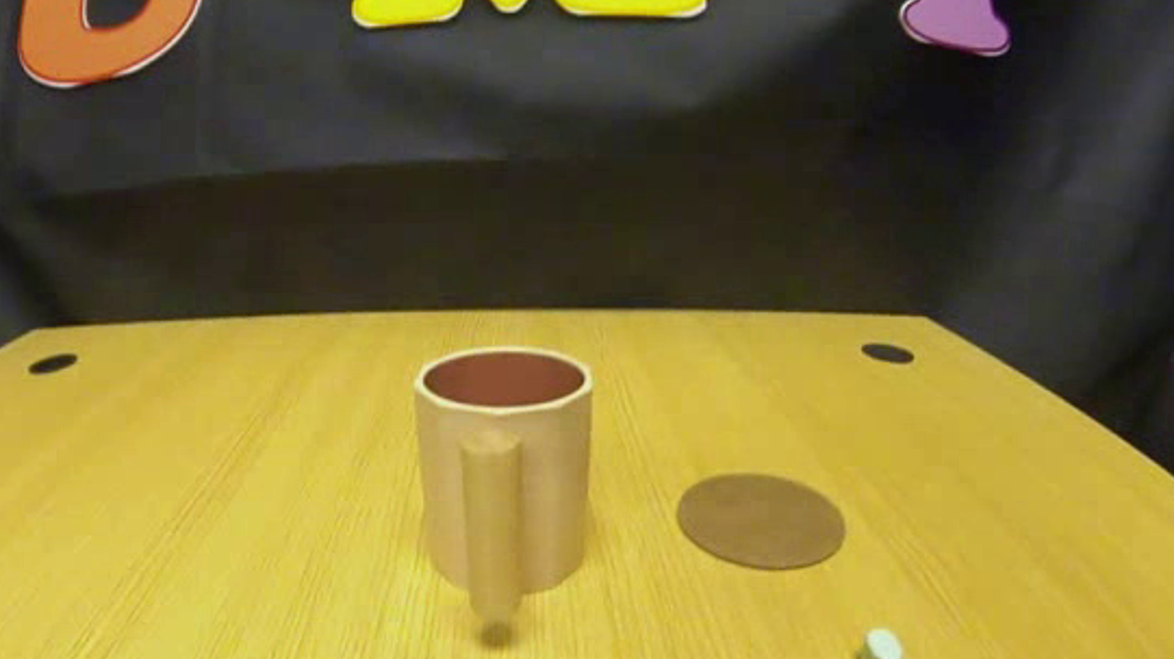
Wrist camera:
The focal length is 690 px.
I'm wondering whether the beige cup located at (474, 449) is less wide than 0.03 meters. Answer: no
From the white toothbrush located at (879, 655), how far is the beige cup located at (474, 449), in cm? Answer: 18.4
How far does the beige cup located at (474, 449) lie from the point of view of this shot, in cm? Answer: 23.8
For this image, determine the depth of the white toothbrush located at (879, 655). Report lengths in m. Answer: 0.231
